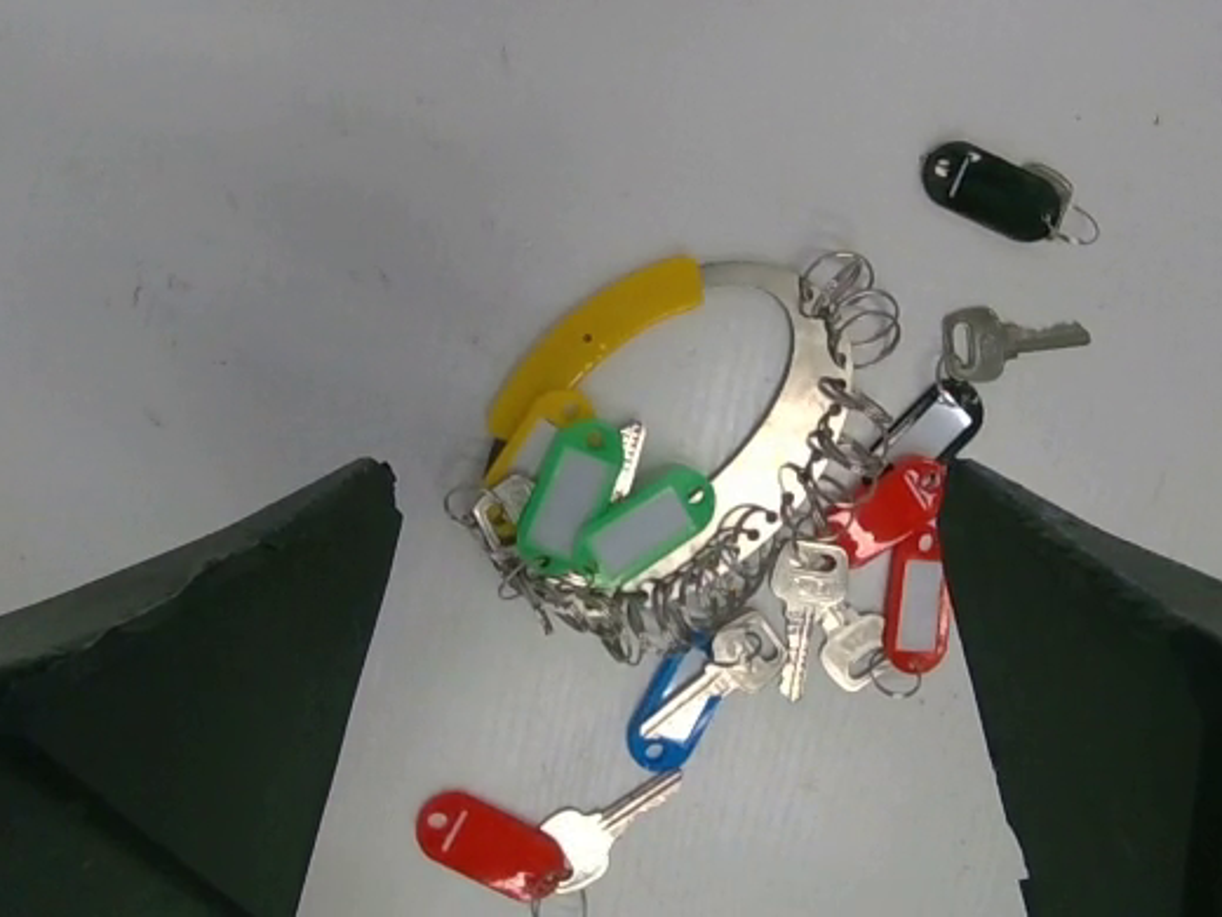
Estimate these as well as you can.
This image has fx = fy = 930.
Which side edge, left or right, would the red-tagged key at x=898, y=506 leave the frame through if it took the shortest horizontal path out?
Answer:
right
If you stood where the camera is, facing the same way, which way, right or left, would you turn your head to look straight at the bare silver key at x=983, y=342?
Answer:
right
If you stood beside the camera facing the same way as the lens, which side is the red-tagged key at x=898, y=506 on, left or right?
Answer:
right
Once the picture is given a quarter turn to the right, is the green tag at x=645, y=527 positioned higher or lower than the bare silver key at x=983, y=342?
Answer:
higher
